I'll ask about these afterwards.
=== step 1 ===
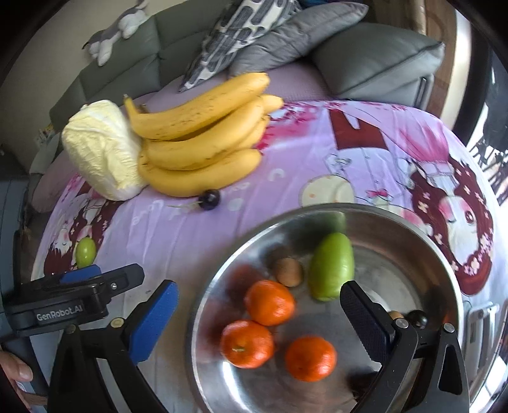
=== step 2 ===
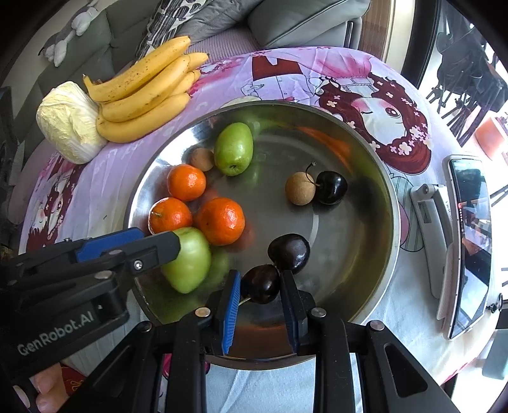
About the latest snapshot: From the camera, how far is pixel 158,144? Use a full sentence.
From where the picture was taken, pixel 158,144 is about 21.5 cm away.

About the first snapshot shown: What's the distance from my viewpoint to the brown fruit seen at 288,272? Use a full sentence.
The camera's distance to the brown fruit seen at 288,272 comes out to 14.7 cm.

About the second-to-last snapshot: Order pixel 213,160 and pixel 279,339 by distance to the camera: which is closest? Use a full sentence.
Between pixel 279,339 and pixel 213,160, the nearer to the camera turns out to be pixel 279,339.

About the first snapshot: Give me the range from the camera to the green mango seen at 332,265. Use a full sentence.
From the look of it, the green mango seen at 332,265 is 13.1 cm from the camera.

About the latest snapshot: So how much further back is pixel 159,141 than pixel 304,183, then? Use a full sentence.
The distance from the camera to pixel 159,141 minus the distance to pixel 304,183 comes out to 7.4 cm.

